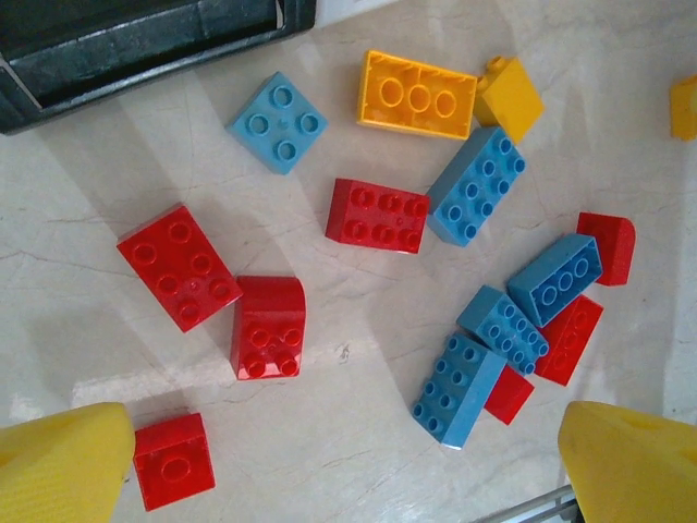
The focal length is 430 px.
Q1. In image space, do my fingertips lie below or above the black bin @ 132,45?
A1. The fingertips appear below the black bin @ 132,45 in the image.

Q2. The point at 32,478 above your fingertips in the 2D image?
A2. No.

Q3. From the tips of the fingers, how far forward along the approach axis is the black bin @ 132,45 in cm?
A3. It's 9.1 cm.

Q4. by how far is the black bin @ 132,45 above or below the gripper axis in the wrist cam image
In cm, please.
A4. About 7.6 cm up.

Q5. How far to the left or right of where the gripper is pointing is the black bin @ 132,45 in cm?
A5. Best guess: 7.1 cm to the left.

